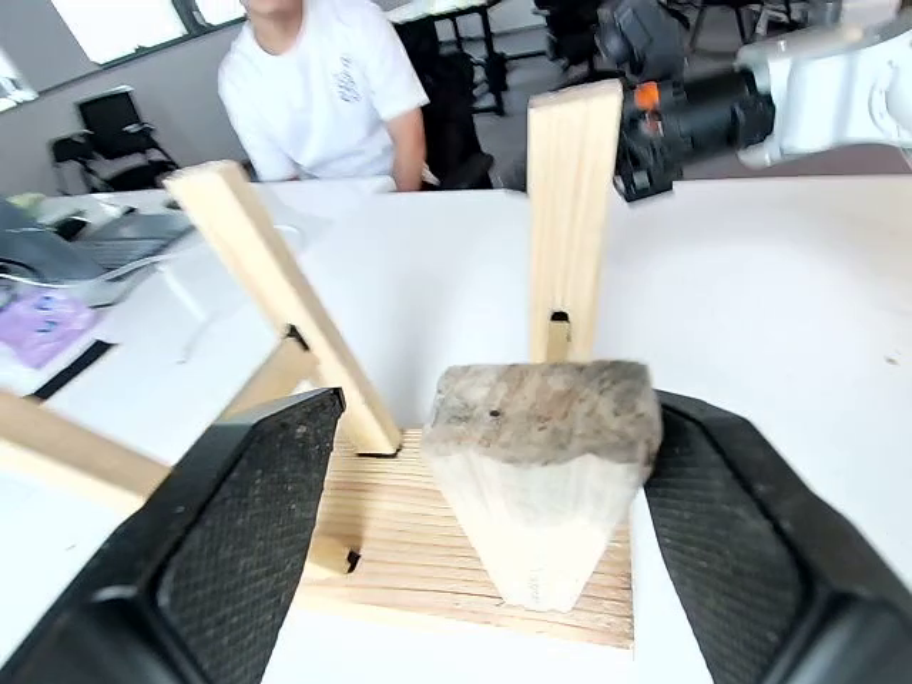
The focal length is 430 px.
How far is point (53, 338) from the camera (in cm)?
61.7
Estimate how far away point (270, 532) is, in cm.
6.9
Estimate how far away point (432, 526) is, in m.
0.28
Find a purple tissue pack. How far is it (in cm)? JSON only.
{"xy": [46, 319], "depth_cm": 61.8}
